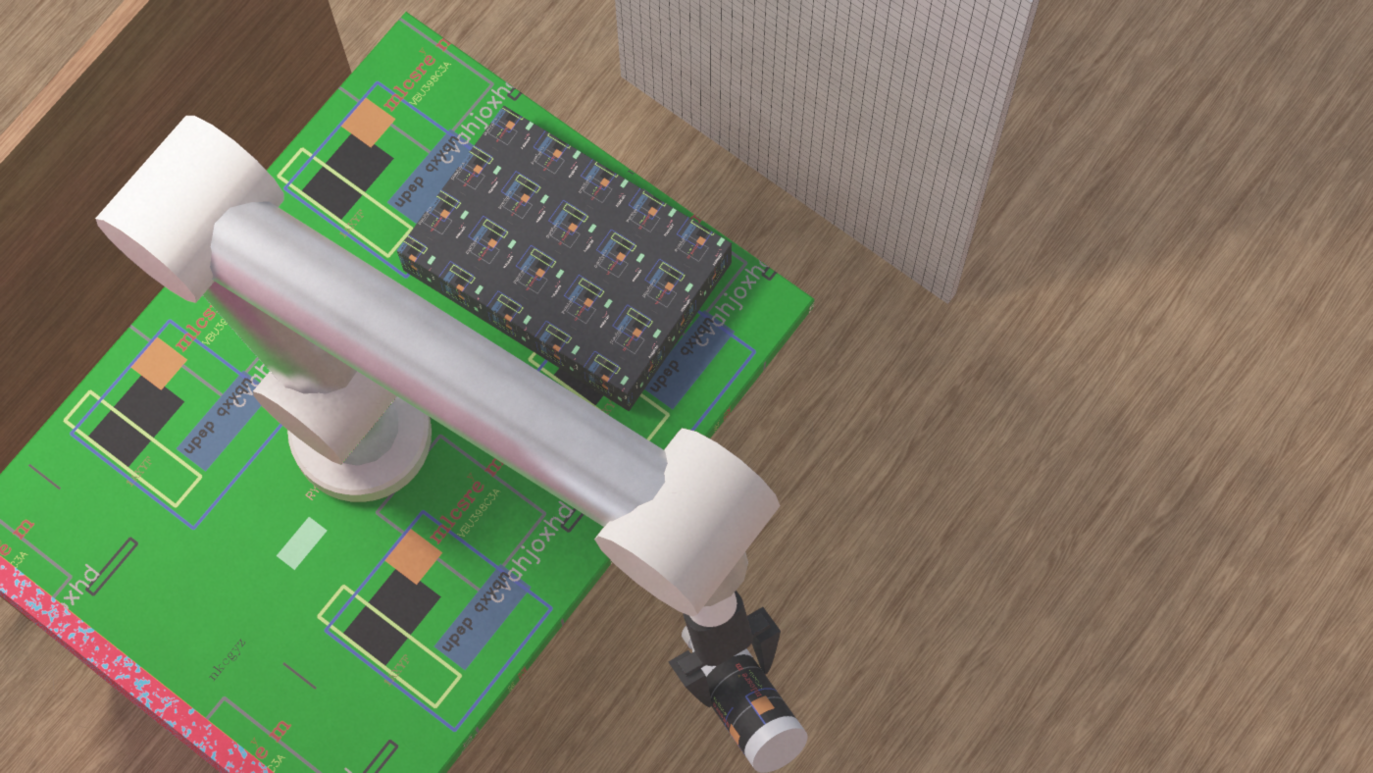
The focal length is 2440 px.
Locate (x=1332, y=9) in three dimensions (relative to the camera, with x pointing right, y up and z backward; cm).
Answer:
(92.8, 54.2, -349.9)

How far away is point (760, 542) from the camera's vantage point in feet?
10.71

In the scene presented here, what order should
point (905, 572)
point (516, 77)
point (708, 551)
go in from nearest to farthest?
1. point (708, 551)
2. point (905, 572)
3. point (516, 77)

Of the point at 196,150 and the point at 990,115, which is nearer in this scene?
the point at 196,150

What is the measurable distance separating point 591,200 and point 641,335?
15.7 cm

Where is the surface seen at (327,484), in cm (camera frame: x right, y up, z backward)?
(-36.1, -9.8, -244.6)

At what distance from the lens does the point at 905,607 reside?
3235mm

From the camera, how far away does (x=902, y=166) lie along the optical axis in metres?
3.07

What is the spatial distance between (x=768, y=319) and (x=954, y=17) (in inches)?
15.84

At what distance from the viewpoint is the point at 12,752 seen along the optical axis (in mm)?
3185

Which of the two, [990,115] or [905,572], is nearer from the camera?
[990,115]

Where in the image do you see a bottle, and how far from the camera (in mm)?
(753,711), 2241 mm

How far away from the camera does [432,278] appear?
2.50 metres

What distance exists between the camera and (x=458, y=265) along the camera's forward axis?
8.167 feet

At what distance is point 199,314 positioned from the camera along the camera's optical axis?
2539mm

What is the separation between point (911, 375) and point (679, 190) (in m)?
0.42

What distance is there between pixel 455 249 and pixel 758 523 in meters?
0.59

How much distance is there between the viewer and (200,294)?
2.08m
